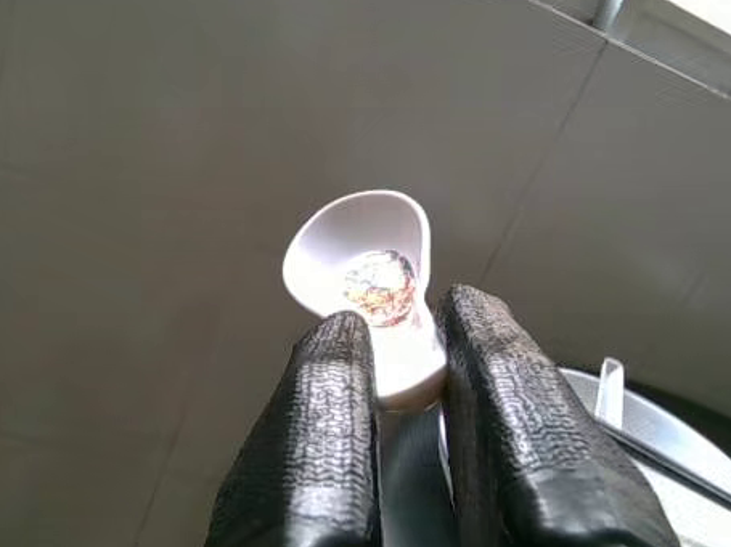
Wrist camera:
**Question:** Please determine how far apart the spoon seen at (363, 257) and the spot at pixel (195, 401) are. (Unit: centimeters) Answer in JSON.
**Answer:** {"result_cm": 43.9}

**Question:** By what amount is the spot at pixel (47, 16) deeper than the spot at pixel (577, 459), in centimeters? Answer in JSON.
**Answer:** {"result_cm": 35.3}

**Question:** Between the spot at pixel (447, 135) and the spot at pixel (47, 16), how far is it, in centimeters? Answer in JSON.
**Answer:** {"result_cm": 28.2}

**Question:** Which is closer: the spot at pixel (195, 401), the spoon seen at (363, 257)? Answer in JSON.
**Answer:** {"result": "spoon seen at (363, 257)"}

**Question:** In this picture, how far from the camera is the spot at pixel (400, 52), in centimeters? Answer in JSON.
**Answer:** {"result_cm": 45.3}

